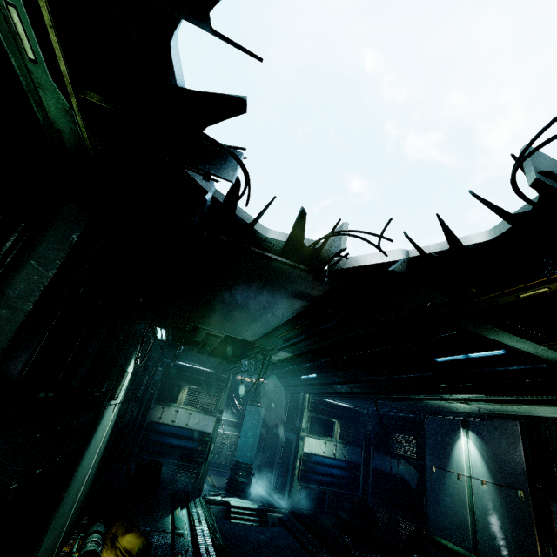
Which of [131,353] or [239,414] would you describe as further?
[239,414]

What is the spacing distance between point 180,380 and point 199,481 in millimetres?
3728

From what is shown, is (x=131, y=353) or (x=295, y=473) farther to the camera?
(x=295, y=473)

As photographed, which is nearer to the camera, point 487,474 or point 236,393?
point 487,474

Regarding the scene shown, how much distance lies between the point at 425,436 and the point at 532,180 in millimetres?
11938

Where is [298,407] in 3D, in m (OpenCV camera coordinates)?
(0.94, 6.20, 13.35)

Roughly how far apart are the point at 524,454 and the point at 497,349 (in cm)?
551

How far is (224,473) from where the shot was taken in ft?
45.6

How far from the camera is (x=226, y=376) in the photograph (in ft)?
40.0

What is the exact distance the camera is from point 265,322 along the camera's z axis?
450 cm

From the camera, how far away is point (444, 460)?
9.52 meters

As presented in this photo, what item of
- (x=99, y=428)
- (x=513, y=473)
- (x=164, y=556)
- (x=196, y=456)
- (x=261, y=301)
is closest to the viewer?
(x=261, y=301)

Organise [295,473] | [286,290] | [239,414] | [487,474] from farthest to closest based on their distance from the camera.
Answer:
[239,414], [295,473], [487,474], [286,290]

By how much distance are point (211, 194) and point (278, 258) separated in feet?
2.70

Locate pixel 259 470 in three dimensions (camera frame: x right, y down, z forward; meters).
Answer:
(-0.97, 9.97, 14.47)

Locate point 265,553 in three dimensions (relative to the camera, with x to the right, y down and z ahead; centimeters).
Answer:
(-44, 897, 910)

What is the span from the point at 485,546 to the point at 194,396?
10279 mm

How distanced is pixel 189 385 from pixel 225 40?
39.8 ft

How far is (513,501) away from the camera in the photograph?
7449 mm

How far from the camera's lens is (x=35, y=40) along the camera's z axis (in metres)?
1.25

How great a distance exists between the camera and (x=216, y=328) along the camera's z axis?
552 cm

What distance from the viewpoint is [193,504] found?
931cm

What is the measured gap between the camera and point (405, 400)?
866cm
